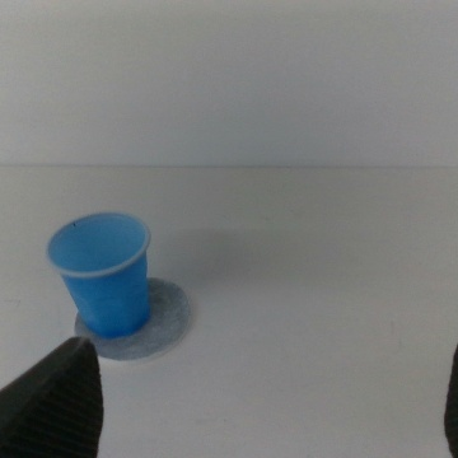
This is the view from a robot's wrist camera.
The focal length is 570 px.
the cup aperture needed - 5.7 centimeters
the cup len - 9.0 centimeters
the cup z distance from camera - 42.0 centimeters
